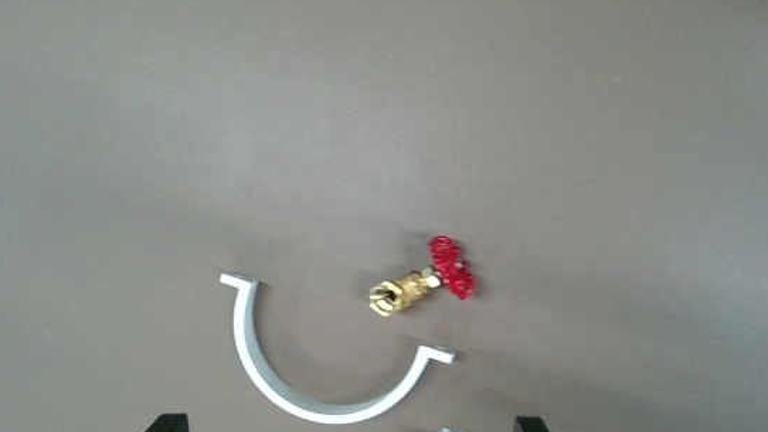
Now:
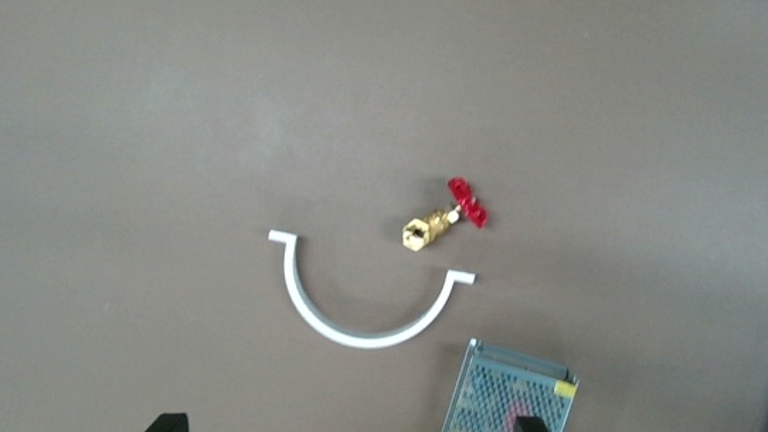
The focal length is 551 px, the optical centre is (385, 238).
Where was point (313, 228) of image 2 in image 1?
[276, 275]
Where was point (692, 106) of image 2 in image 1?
[743, 177]
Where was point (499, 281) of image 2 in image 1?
[483, 362]
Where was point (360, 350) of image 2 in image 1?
[314, 424]
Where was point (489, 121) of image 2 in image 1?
[490, 171]
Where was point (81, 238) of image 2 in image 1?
[27, 257]
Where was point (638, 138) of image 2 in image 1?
[671, 209]
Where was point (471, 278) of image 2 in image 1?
[447, 357]
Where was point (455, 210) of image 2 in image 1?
[435, 275]
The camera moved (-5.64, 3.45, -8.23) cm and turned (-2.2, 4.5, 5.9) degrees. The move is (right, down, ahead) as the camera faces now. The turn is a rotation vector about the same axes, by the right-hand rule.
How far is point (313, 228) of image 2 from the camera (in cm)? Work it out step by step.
Same point in image 1: (276, 275)
Lens distortion: small
Corrected for the turn = (276, 275) rotated by (2.2, -4.5, -5.9) degrees = (234, 268)
Parallax in x = 234 - 313 = -79 px
Pixels from centre = 234 - 385 = -151 px
Depth = (focal length * move right - pixels from centre * move ahead) / parallax = (551 * (-5.64) - (-151) * (-8.23)) / (-79) = (-3107.64 - 1242.73) / (-79) = -4350.37 / (-79) = 55.1 cm
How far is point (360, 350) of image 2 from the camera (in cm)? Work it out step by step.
Same point in image 1: (314, 424)
Lens distortion: small
Corrected for the turn = (314, 424) rotated by (2.2, -4.5, -5.9) degrees = (289, 411)
Parallax in x = 289 - 360 = -71 px
Pixels from centre = 289 - 385 = -96 px
Depth = (focal length * move right - pixels from centre * move ahead) / parallax = (551 * (-5.64) - (-96) * (-8.23)) / (-71) = (-3107.64 - 790.08) / (-71) = -3897.72 / (-71) = 54.9 cm
